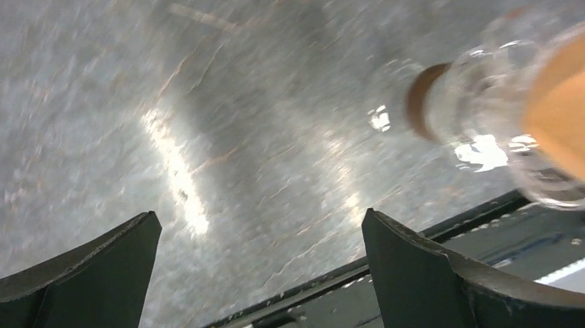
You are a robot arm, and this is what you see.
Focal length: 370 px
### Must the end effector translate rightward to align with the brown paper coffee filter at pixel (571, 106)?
Yep.

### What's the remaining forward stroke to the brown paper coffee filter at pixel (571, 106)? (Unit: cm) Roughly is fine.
Around 5 centimetres.

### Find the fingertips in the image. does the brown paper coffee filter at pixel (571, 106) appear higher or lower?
Higher.

